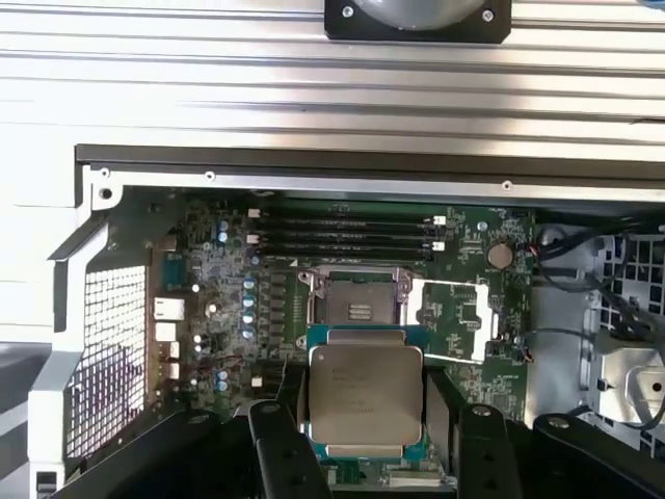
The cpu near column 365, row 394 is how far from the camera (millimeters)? 156mm
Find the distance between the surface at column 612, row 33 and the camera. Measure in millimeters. 187mm
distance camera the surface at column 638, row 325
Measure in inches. 11.3in
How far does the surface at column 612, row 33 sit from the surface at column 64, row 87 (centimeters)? 25.5cm
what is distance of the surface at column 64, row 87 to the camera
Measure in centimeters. 19.0cm
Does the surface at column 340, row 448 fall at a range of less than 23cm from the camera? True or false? True
